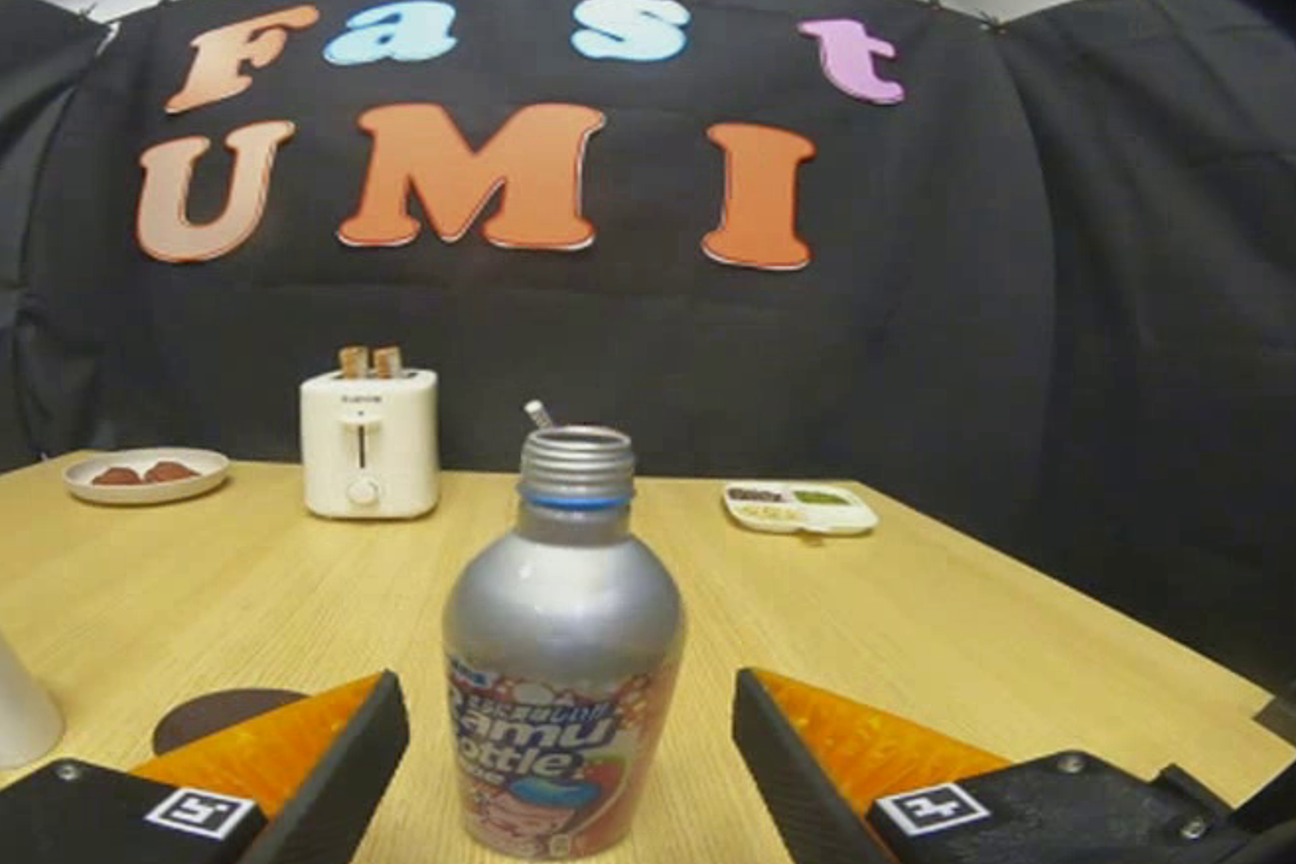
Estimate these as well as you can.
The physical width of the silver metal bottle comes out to 70 mm.
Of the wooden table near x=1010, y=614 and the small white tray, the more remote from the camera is the small white tray.
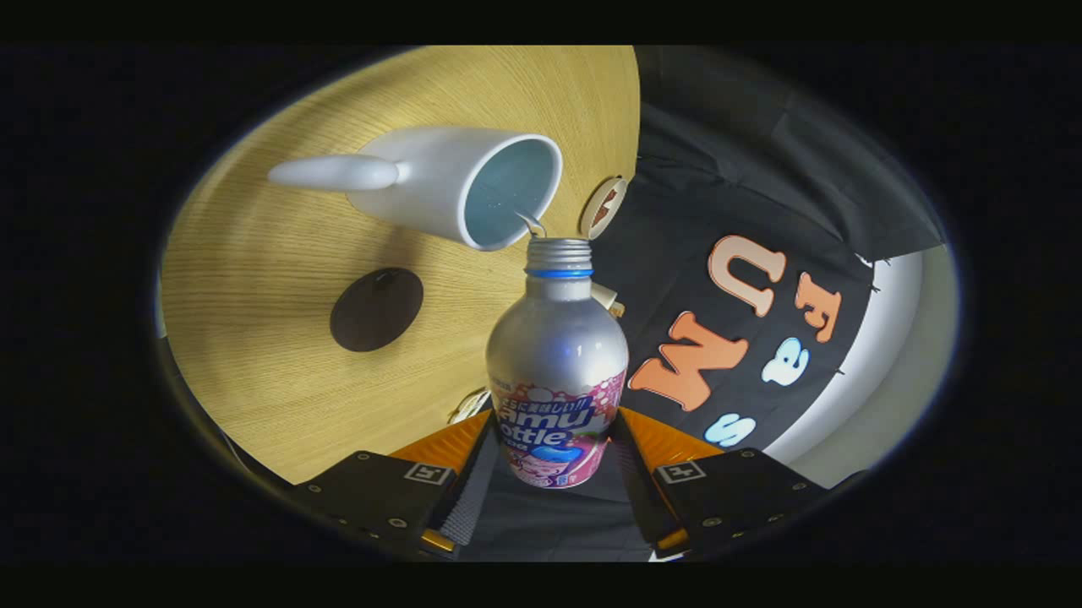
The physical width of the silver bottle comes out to 59 mm.
